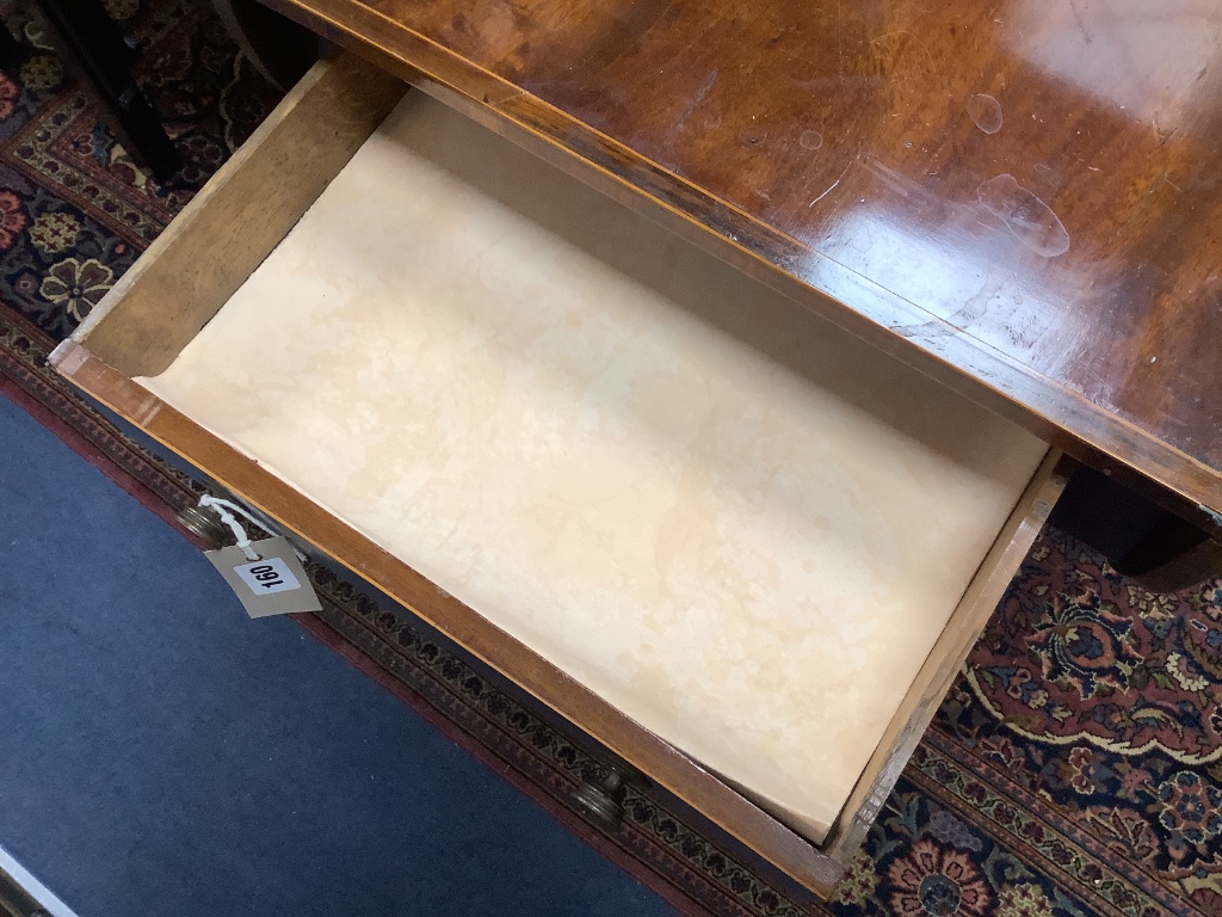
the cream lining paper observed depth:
87.1 centimeters
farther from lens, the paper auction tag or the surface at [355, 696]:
the surface at [355, 696]
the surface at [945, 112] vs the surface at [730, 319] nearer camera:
the surface at [945, 112]
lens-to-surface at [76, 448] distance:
110.4 centimeters
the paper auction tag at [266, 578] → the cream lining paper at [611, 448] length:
26.8 centimeters
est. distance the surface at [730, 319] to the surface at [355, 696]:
46.3 centimeters
